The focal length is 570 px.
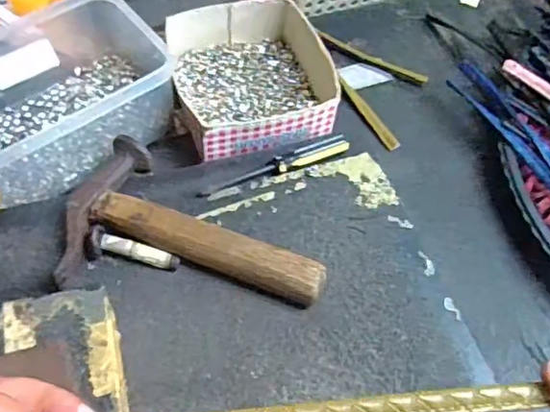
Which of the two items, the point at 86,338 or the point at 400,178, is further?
the point at 400,178

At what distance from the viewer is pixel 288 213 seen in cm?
46.4

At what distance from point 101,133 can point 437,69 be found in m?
0.341

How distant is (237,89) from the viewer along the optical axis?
54.3 cm

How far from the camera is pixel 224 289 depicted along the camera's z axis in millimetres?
425

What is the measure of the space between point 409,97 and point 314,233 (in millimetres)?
195

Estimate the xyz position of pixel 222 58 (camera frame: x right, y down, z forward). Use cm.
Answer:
(-5.1, -14.5, 55.7)

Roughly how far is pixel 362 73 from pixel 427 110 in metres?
0.077

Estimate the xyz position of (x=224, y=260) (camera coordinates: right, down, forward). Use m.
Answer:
(-0.037, 0.040, 0.415)

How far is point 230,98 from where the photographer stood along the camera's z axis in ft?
1.757

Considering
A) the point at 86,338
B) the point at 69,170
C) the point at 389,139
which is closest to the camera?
the point at 86,338

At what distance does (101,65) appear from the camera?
0.545m

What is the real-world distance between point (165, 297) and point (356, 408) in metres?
0.222

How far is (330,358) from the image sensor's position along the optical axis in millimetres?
403

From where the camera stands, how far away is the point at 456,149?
53.9 cm

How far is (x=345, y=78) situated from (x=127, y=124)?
222 mm

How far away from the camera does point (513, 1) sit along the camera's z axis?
0.653 m

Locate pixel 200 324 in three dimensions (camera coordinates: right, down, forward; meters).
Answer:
(-0.054, 0.085, 0.411)

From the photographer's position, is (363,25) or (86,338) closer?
(86,338)

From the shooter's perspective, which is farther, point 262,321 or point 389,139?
point 389,139

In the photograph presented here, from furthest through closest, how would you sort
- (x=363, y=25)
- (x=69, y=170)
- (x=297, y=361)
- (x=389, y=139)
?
(x=363, y=25)
(x=389, y=139)
(x=69, y=170)
(x=297, y=361)

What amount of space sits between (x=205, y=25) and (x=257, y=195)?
0.181m

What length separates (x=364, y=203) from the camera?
0.473 metres
